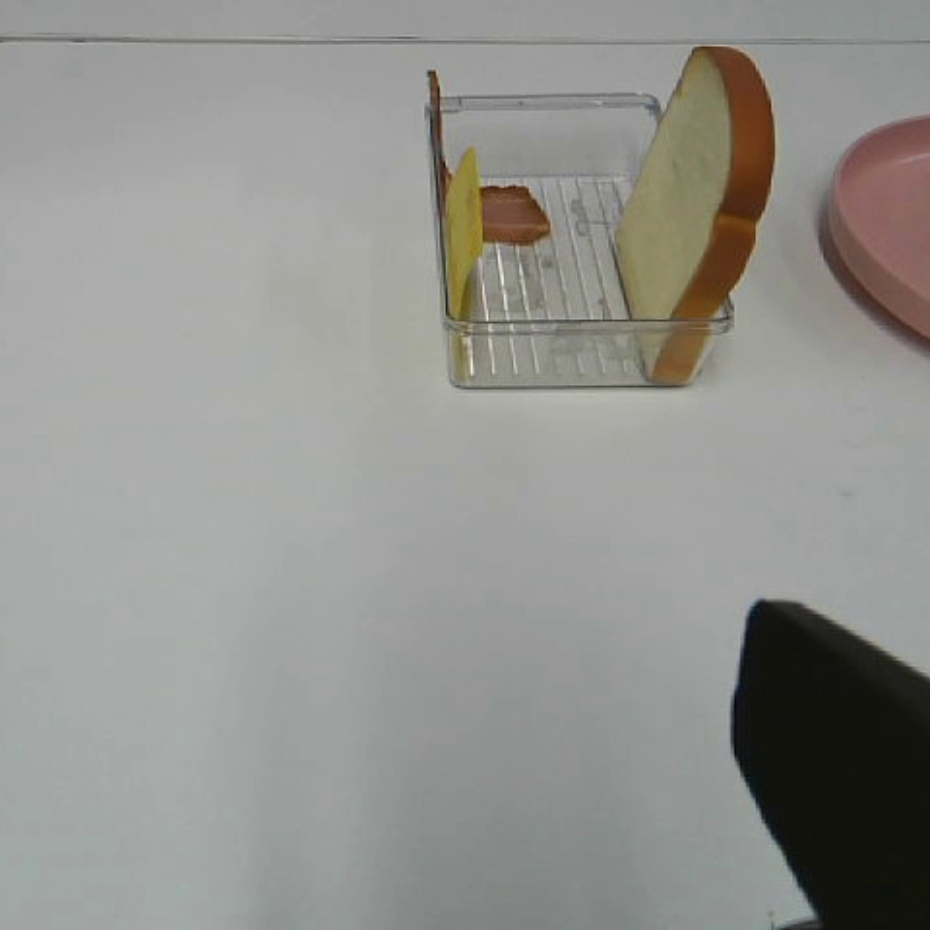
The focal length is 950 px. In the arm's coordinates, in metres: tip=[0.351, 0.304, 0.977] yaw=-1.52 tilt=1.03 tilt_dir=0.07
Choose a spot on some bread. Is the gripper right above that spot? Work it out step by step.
Bread: pixel (696, 204)
Spot straight below the gripper: below the image
Gap right in the image ≈ 0.151 m
Gap up in the image ≈ 0.291 m
Image right, in the arm's axes = (cos(yaw), sin(yaw)) = (cos(-1.52), sin(-1.52)) = (0.051, -0.999)
Image up, in the arm's axes = (-sin(yaw), cos(yaw)) = (0.999, 0.051)
Move = gap right × image right + gap up × image up = 0.151 × (0.051, -0.999) + 0.291 × (0.999, 0.051) = (0.298, -0.136) m
Target = tip + move = (0.351, 0.304) + (0.298, -0.136) = (0.649, 0.168) m
Distance to move = √(0.298² + (-0.136)²) = 0.328 m
Lined up (within 0.02 m)? 0.328 ≥ 0.02, so no
